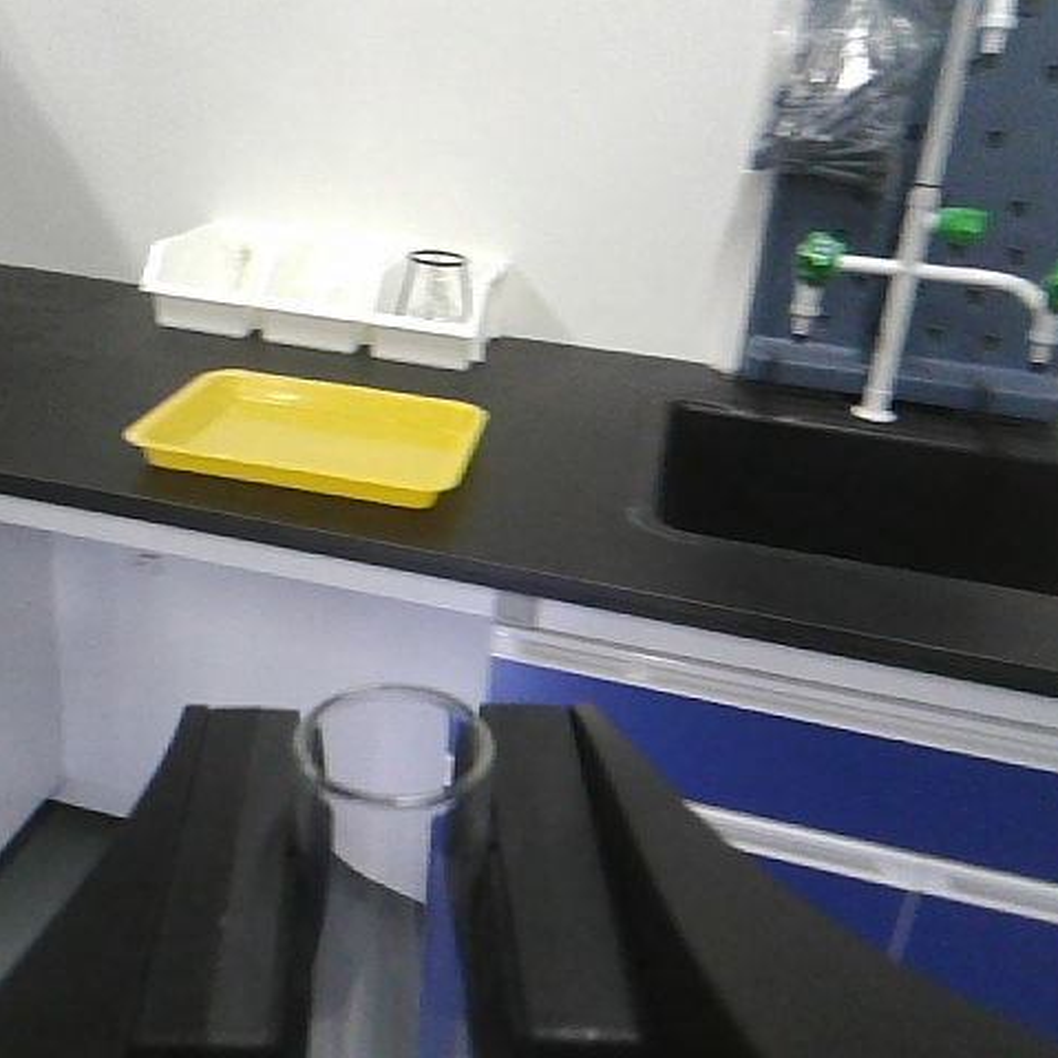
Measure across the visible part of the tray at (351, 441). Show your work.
True size ≈ 33.2 cm
Endpoints: (152, 410), (469, 460)
Size in the image = sqrt((469 - 152)^2 + (460 - 410)^2) = 321 px
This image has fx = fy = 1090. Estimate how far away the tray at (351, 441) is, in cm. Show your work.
Distance = focal length * true size / size in the image = 1090 * 33.2 / 321 = 112.7 cm
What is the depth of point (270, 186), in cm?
163.1
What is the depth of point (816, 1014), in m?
0.068
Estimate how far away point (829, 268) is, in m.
1.148
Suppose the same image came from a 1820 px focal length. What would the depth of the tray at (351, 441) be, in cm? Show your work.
Distance = focal length * true size / size in the image = 1820 * 33.2 / 321 = 188.2 cm
